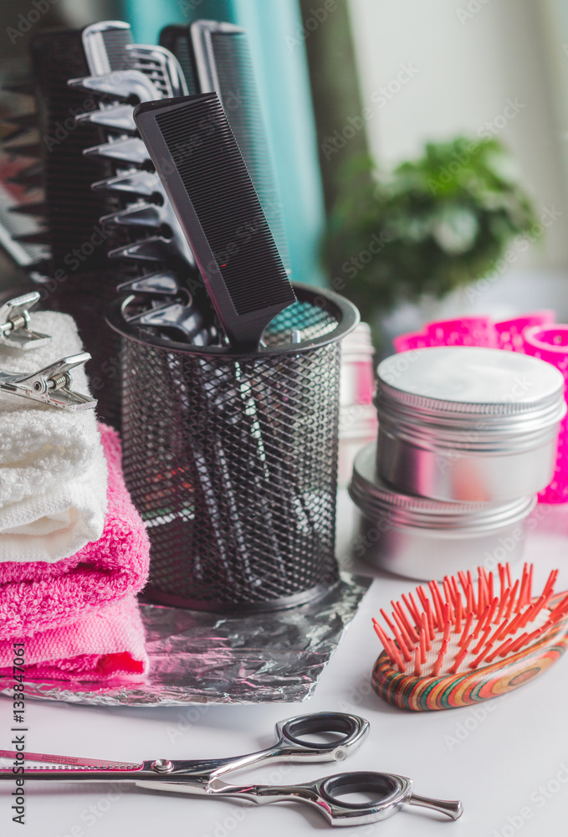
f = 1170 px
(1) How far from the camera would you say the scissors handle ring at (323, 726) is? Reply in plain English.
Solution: The estimated depth of the scissors handle ring at (323, 726) from the camera is 38.7 centimeters.
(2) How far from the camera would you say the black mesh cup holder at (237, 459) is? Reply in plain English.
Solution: The estimated depth of the black mesh cup holder at (237, 459) from the camera is 42.1 centimeters.
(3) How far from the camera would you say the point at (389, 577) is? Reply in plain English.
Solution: The estimated depth of the point at (389, 577) from the camera is 46.8 centimeters.
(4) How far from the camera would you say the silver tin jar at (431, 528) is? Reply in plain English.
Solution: The estimated depth of the silver tin jar at (431, 528) from the camera is 44.7 centimeters.
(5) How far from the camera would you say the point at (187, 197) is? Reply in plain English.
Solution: The estimated depth of the point at (187, 197) from the camera is 38.6 centimeters.
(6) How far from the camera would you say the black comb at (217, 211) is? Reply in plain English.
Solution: The estimated depth of the black comb at (217, 211) from the camera is 39.1 centimeters.
